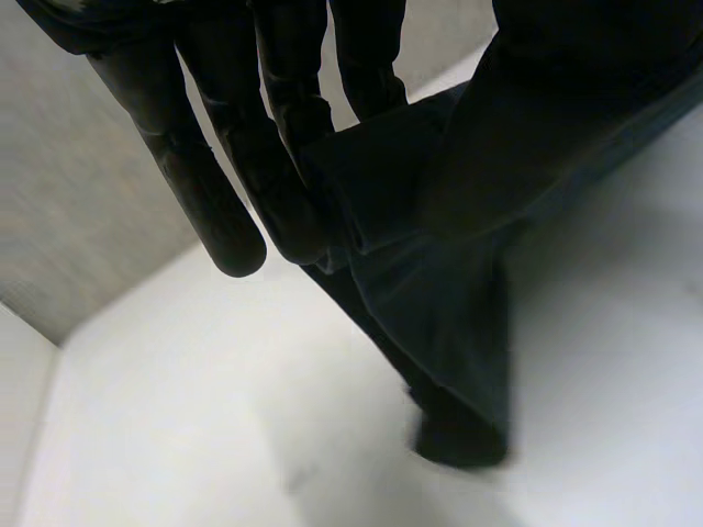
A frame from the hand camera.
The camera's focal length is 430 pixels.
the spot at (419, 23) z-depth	83.4 centimetres
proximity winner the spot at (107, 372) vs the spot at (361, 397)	the spot at (361, 397)
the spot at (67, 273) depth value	70.0 centimetres
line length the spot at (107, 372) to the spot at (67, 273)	24.4 centimetres
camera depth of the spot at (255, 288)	54.4 centimetres
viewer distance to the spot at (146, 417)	43.3 centimetres
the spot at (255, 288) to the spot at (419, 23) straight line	63.2 centimetres
